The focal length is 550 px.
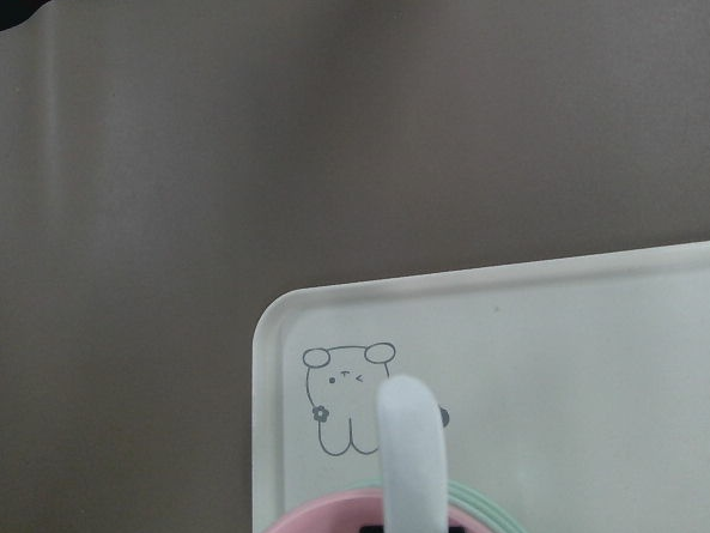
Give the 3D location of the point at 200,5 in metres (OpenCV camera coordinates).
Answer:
(-0.124, -0.209, 0.442)

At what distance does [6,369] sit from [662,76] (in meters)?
0.500

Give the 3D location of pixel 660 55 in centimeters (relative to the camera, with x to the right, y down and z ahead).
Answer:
(17.3, -12.0, 30.8)

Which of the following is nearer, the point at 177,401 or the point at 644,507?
the point at 644,507

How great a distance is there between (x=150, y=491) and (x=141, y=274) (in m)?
0.149

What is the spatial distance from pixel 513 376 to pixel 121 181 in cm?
32.4

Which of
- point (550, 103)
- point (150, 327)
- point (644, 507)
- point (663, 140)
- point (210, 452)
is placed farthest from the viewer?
point (150, 327)

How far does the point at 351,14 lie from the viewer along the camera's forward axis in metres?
0.389

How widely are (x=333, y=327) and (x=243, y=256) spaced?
8.5cm

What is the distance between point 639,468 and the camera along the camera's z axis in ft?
0.893

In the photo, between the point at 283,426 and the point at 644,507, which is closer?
the point at 644,507

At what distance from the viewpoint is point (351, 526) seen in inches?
8.88

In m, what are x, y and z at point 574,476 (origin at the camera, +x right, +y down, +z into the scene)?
(0.112, 0.107, 0.282)

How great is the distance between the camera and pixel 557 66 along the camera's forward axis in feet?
1.078

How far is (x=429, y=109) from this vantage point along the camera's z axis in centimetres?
35.3

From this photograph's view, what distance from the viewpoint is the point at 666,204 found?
0.959ft

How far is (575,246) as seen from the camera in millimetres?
304

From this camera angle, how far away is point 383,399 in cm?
15.2

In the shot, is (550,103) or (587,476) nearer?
(587,476)

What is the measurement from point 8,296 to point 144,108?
0.187 metres

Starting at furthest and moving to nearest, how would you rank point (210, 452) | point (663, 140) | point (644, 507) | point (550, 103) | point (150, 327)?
point (150, 327) → point (210, 452) → point (550, 103) → point (663, 140) → point (644, 507)

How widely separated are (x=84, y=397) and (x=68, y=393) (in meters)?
0.015

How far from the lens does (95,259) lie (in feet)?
1.402
